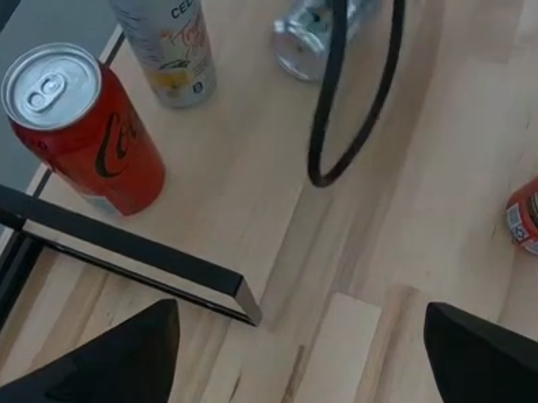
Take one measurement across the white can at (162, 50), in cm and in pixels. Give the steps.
Real size: about 5.2 cm
Edge pixels: (137, 56), (209, 40)
Size in the image = sqrt((209 - 137)^2 + (56 - 40)^2) = 74 px
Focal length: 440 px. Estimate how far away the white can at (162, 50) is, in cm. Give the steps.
Distance from the camera = focal length * real size / size in the image = 440 * 5.2 / 74 = 30.9 cm
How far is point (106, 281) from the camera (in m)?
0.376
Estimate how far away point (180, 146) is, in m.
0.358
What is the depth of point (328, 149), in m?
0.403
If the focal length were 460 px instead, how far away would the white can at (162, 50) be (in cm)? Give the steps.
Distance from the camera = focal length * real size / size in the image = 460 * 5.2 / 74 = 32.3 cm
